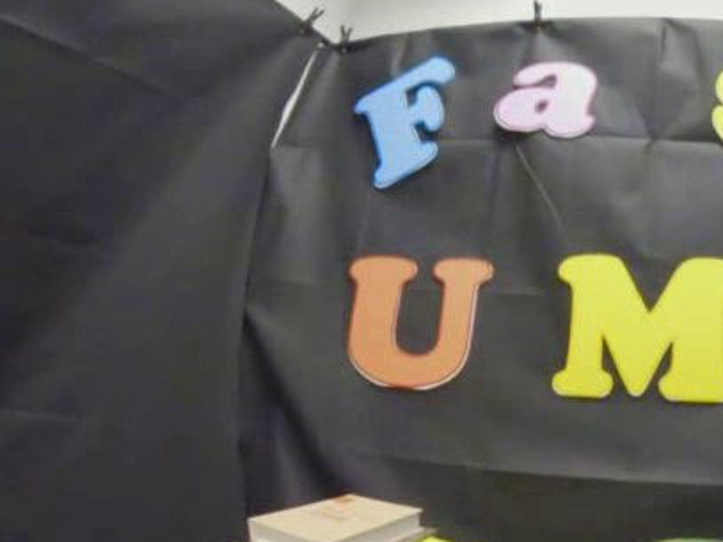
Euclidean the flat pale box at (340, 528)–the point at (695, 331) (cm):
74.0
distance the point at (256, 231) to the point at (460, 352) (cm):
69.9
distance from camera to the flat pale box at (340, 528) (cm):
78.7
